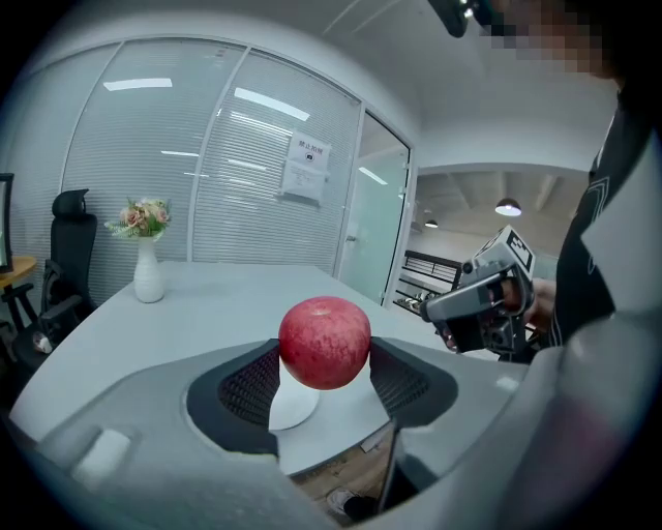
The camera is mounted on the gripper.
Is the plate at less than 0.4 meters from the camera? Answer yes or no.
Yes
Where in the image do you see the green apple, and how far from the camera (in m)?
No green apple in view, so I can't say.
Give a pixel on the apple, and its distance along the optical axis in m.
(325, 341), 0.10 meters
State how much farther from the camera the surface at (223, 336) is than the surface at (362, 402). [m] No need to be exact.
0.09 meters
